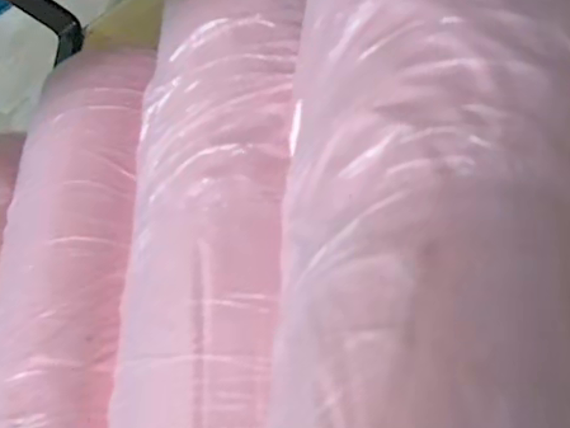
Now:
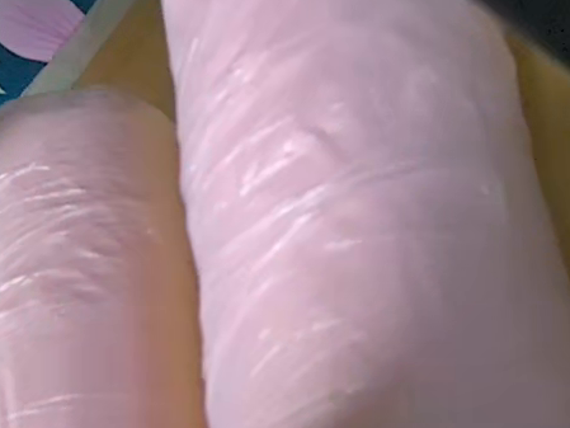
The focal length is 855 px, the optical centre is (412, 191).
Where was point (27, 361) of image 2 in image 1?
[239, 244]
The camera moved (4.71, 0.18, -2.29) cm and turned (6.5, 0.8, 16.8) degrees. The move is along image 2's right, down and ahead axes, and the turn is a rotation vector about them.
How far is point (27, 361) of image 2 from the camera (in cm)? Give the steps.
Same point in image 1: (239, 244)
Lens distortion: small, but non-square pixels can throw off triangulation
Estimated depth ≈ 15.7 cm
